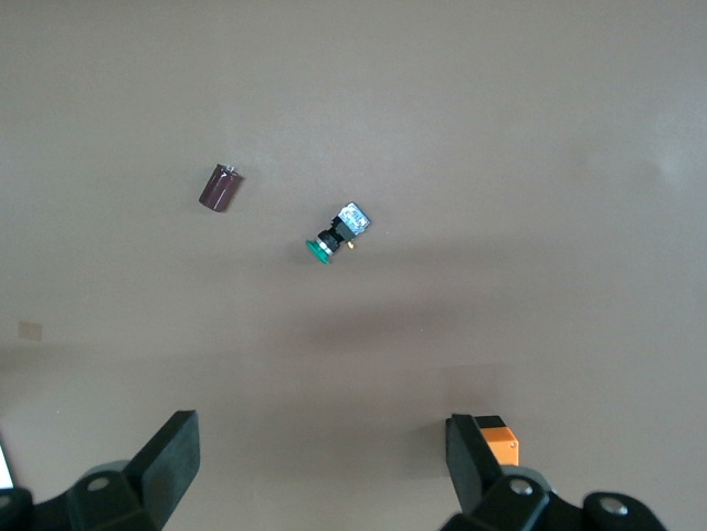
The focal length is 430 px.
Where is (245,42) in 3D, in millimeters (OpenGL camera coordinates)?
(-130, 264, -500)

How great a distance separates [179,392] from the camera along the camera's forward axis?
57.0 cm

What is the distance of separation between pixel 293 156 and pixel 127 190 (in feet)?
0.690

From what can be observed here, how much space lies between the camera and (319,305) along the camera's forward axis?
21.80 inches

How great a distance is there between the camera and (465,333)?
563 millimetres

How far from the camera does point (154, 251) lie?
539mm

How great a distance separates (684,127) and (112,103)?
0.700 m

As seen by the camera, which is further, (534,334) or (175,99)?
(534,334)

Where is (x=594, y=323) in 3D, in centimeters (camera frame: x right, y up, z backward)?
(31.7, -7.5, -56.4)

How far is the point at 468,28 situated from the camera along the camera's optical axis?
19.72 inches

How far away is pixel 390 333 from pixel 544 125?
322 mm

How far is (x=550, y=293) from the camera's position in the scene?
556 mm

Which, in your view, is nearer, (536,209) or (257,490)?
(536,209)

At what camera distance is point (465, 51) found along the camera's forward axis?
19.88 inches

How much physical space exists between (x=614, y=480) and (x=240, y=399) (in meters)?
0.539

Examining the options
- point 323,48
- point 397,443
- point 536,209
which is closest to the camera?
point 323,48

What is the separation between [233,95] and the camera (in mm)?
509

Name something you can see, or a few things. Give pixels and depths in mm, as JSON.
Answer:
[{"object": "green-capped button", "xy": [337, 235], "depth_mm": 518}, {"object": "dark purple cylinder", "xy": [221, 188], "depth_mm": 505}]
